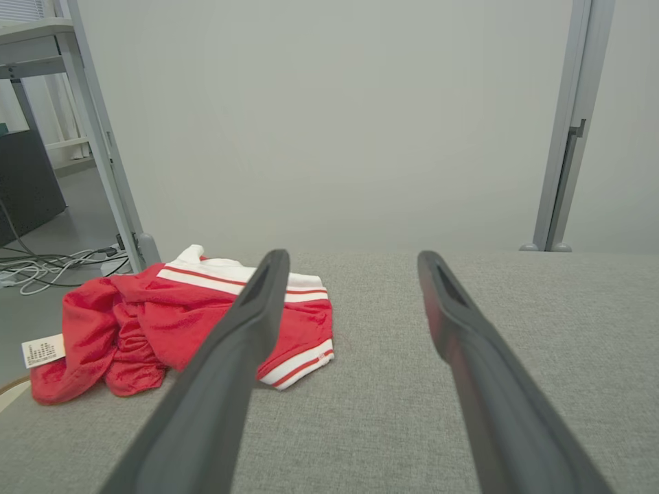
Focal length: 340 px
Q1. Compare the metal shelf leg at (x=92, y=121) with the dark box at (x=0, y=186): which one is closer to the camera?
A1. metal shelf leg

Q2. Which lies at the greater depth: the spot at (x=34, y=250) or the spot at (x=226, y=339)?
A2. spot at (x=34, y=250)

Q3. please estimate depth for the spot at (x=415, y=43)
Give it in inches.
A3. 22.8

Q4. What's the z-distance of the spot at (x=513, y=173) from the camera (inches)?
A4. 24.8

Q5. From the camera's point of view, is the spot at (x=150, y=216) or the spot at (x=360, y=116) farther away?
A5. spot at (x=150, y=216)

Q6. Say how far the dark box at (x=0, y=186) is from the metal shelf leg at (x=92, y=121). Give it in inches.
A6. 40.1

